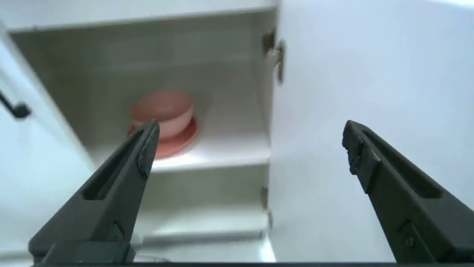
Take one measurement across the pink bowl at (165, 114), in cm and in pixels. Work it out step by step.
Actual span ≈ 13.8 cm
Edge pixels: (131, 114), (192, 114)
Span in pixels = 192 - 131 = 61 px
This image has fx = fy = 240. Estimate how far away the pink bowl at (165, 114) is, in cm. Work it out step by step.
Depth = focal length * actual span / span in pixels = 240 * 13.8 / 61 = 54.3 cm
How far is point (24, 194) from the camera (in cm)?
51.6
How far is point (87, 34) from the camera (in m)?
0.730
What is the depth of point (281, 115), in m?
0.373
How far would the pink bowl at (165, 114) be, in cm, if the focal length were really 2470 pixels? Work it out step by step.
Depth = focal length * actual span / span in pixels = 2470 * 13.8 / 61 = 558.8 cm
